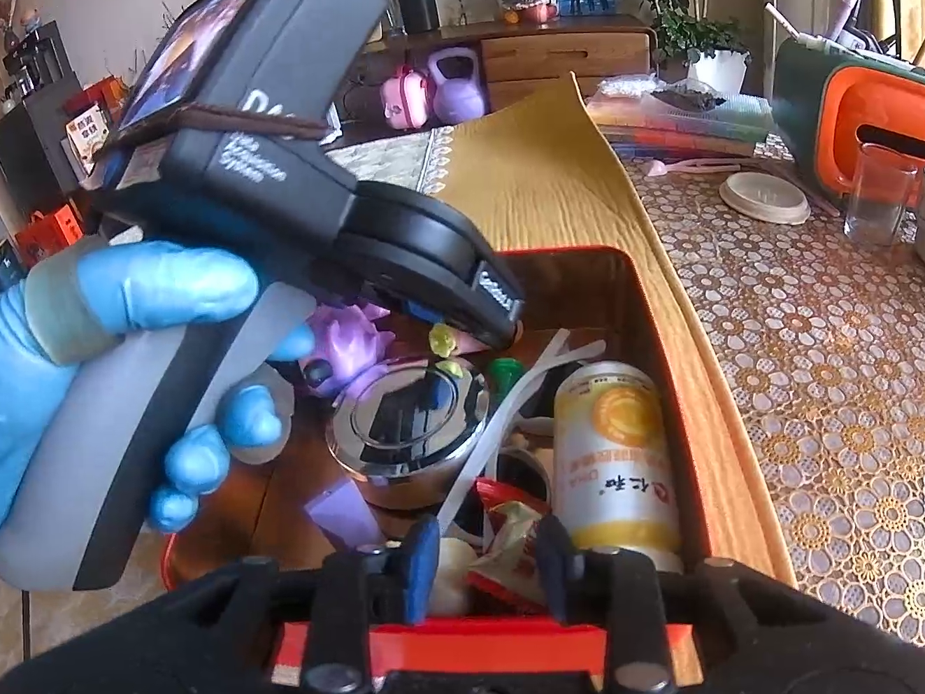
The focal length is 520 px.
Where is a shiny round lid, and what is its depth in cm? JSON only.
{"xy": [421, 416], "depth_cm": 21.6}
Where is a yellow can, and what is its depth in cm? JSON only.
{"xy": [614, 489], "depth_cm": 16.3}
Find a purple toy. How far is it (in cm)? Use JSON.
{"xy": [351, 347], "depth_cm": 24.1}
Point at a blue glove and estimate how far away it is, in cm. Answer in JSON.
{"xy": [211, 280], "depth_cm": 10.6}
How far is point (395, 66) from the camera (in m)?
1.462
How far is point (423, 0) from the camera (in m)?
1.374
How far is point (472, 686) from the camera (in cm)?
5.6
